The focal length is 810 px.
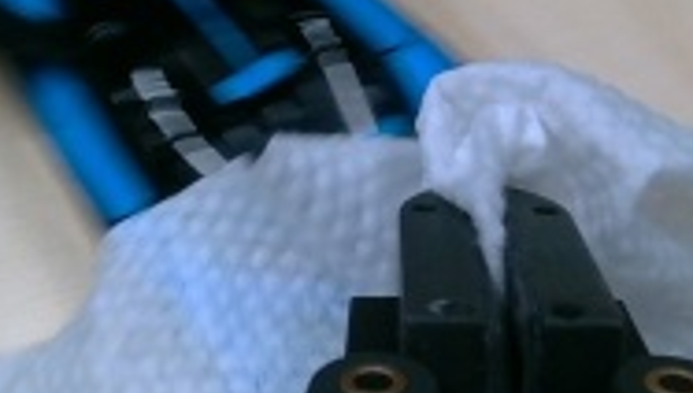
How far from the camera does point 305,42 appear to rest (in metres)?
0.15

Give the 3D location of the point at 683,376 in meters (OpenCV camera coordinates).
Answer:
(0.029, 0.015, 0.066)

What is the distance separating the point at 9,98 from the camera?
173 millimetres

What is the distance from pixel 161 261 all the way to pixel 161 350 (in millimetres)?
11

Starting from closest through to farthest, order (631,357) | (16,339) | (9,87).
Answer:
(631,357) → (16,339) → (9,87)

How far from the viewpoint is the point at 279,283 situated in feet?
0.32

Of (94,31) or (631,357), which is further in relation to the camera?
(94,31)

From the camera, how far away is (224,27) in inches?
5.85

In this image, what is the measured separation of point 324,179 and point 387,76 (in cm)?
4.6

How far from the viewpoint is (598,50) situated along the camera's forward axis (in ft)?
0.54

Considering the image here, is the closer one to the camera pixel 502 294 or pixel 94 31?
pixel 502 294

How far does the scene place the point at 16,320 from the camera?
0.14 m

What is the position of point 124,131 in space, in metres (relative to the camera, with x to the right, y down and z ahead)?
(-0.039, -0.011, 0.143)

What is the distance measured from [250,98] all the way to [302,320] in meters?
0.06

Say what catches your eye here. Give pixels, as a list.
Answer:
- crumpled white wipe (353, 287)

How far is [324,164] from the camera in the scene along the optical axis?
0.10 m

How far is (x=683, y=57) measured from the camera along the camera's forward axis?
6.32 inches
